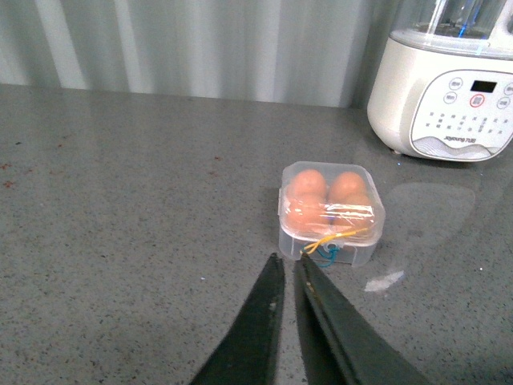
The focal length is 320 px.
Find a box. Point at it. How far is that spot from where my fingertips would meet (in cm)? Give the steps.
Where the fingertips would meet: pixel (284, 264), depth ≈ 10.2 cm
Box: pixel (330, 204), depth ≈ 30.1 cm
Forward = object depth − fingertip depth = 30.1 − 10.2 = 19.9 cm
Right of the fingertips ≈ 6.1 cm
Down from the fingertips ≈ -1.5 cm
Total distance = √(forward² + right² + down²) = √(19.9² + 6.1² + (-1.5)²) = 20.9 cm
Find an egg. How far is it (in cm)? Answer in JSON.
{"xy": [348, 184], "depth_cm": 32.3}
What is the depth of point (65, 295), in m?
0.266
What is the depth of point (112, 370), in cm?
21.9
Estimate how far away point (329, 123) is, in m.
0.641
